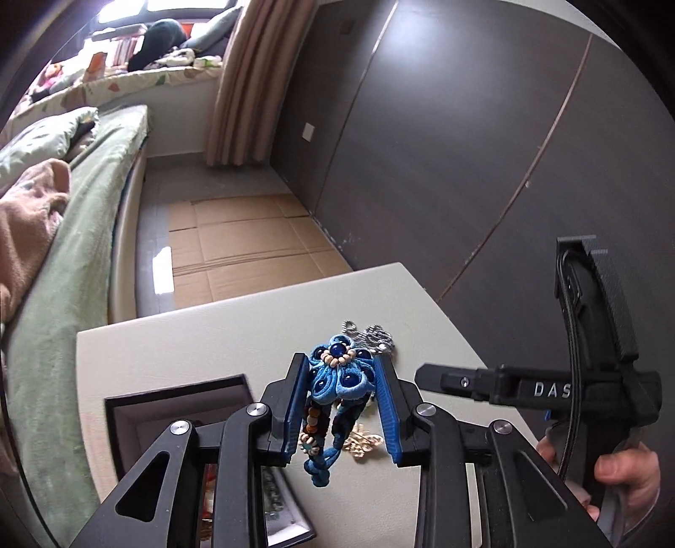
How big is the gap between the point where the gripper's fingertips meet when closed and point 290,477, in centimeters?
11.7

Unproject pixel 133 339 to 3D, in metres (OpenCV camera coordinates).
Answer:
(-0.191, 0.043, 0.183)

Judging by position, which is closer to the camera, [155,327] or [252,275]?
[155,327]

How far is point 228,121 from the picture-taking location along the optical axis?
1.072m

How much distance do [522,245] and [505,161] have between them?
208 millimetres

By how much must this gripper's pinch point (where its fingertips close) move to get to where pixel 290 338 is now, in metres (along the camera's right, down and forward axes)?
(-0.048, 0.009, 0.118)

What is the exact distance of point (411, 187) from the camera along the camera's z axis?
0.731 metres

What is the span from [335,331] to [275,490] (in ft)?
0.550

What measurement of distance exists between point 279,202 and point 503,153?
105.3cm

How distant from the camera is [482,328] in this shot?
631mm

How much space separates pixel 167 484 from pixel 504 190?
0.706 metres

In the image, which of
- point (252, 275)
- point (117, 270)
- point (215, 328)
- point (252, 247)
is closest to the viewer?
point (215, 328)

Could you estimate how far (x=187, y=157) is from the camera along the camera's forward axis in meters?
1.205

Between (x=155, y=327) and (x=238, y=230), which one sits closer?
(x=155, y=327)

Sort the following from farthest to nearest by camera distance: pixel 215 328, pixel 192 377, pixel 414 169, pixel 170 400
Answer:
pixel 414 169, pixel 215 328, pixel 192 377, pixel 170 400

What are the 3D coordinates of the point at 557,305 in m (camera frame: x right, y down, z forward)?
(0.505, 0.029, 0.445)

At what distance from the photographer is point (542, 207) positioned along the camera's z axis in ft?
1.420

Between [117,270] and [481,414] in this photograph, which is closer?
[481,414]

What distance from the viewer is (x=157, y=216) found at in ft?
2.990

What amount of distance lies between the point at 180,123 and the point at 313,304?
149.2 cm

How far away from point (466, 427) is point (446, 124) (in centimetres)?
76.4

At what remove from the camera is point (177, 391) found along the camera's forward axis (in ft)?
0.427

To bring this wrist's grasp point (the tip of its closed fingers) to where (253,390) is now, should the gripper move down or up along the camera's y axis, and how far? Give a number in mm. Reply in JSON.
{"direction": "down", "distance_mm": 48}

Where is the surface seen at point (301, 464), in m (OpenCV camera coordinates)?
(-0.030, 0.135, 0.171)

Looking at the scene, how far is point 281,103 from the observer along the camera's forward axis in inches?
47.15

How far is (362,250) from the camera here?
984mm

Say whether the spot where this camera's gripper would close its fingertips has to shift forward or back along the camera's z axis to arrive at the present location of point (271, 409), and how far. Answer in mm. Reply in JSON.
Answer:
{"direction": "back", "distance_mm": 52}
